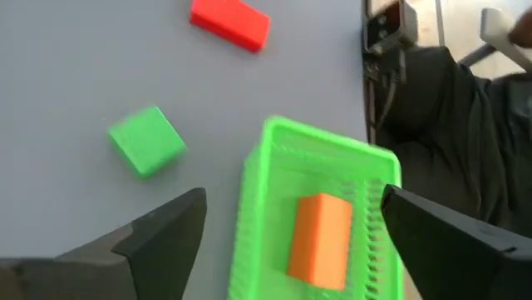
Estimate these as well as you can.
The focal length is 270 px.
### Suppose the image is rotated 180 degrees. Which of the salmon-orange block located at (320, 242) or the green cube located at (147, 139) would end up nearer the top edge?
The salmon-orange block

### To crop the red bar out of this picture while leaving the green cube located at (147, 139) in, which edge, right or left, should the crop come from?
Right

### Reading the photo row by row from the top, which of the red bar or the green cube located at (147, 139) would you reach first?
The red bar

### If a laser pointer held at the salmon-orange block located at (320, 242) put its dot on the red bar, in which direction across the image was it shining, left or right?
Left

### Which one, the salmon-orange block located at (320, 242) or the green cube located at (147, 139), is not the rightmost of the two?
The green cube

